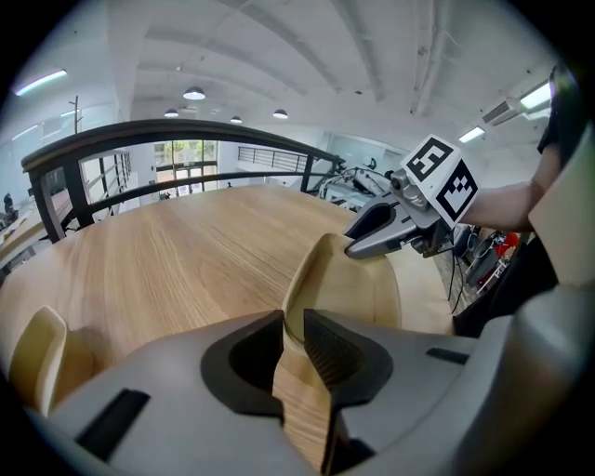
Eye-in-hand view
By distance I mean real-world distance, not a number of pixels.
A straight line from point (330, 316) to point (318, 199) would be 594 millimetres long.
Relative to the camera, point (318, 199) sits at a depth of 625 millimetres.
From point (244, 119) to point (274, 220) it is 7699 millimetres.
From the viewpoint of this photo, point (244, 119) is 5126 millimetres away.
The scene depth at point (309, 204) is 526 millimetres.
Along the camera's viewing axis, point (283, 112) is 3889 millimetres out.
The segment joining point (309, 204) and point (283, 112) has a length of 5497 millimetres.
Looking at point (195, 317) and point (330, 316), the camera sits closer to point (330, 316).
